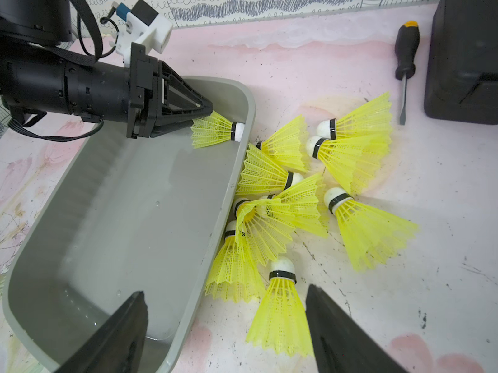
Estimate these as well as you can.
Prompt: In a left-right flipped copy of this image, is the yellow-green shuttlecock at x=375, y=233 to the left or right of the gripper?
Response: Left

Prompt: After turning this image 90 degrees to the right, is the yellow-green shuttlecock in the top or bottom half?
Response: Bottom

